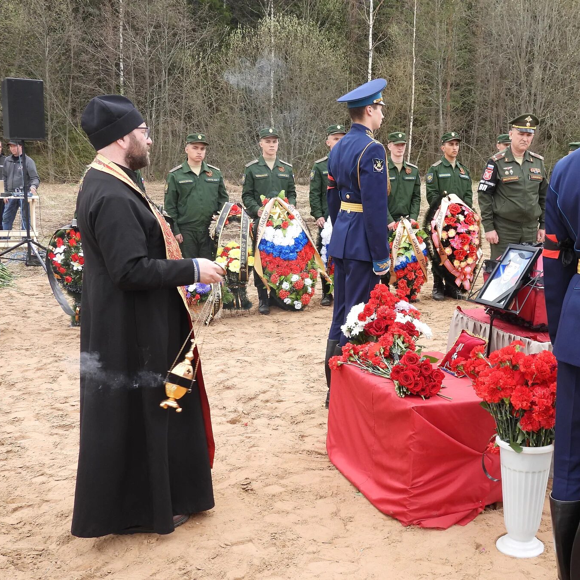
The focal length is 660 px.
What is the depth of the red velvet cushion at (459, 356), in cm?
389.6
